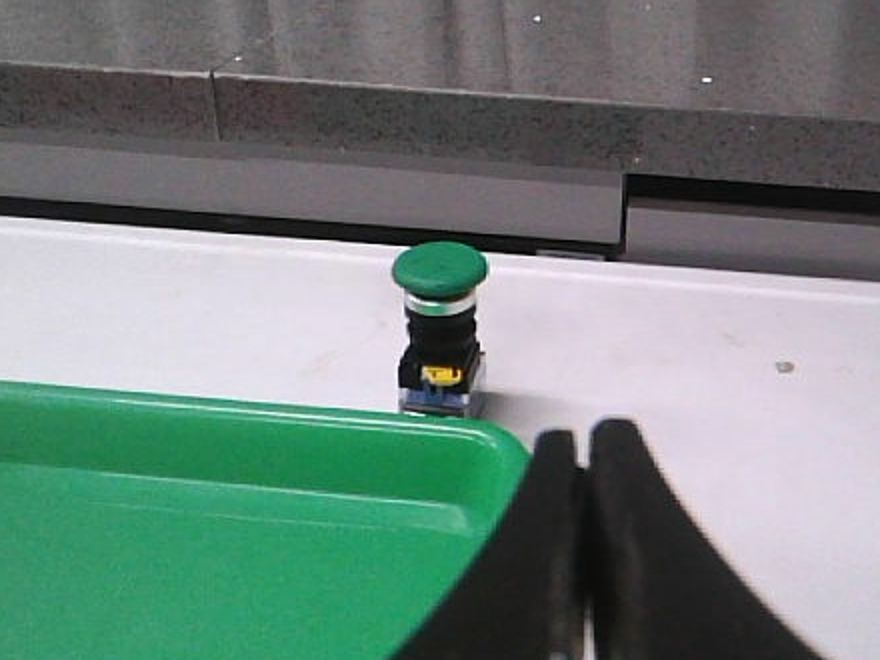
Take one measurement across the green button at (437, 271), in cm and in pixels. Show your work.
Actual size ≈ 3.7 cm
Edge pixels: (393, 271), (487, 271)
Apparent size = 487 - 393 = 94 px
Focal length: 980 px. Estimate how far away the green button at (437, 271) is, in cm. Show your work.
Distance from the camera = focal length · actual size / apparent size = 980 · 3.7 / 94 = 38.6 cm
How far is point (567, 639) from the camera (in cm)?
7.2
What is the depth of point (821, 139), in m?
0.505
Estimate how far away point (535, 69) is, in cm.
55.9
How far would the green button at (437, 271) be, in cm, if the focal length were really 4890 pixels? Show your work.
Distance from the camera = focal length · actual size / apparent size = 4890 · 3.7 / 94 = 192.5 cm
